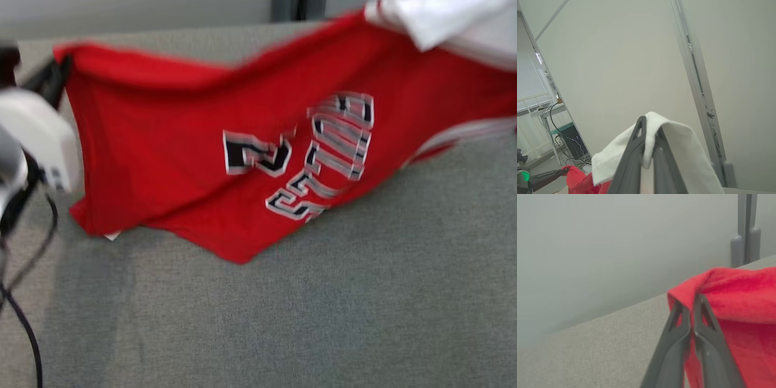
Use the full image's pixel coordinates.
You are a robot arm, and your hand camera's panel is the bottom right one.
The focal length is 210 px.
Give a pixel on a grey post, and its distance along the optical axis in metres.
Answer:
(745, 208), 0.544 metres

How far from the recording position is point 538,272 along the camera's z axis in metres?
0.594

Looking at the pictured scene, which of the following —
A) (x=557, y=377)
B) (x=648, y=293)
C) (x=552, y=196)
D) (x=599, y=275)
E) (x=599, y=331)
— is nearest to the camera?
(x=557, y=377)

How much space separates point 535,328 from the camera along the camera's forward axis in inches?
28.94

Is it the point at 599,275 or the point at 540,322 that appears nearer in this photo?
the point at 599,275

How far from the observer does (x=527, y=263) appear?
568 mm

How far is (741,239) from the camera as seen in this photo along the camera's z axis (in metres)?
0.613

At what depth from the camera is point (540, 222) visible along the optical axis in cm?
50.0

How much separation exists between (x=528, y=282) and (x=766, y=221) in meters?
0.703

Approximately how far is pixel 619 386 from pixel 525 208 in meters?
0.407

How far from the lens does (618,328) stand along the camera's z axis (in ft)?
1.208

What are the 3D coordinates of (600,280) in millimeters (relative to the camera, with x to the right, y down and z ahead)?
(-126, -29, 646)

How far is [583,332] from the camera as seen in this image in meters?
0.389

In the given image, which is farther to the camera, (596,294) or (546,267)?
(596,294)

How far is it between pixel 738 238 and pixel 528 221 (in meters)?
0.548

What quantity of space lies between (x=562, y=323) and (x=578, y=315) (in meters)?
0.056

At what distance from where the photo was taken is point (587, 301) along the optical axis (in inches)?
27.26

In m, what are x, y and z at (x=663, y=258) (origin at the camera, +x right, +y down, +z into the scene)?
(0.050, -0.095, 0.624)
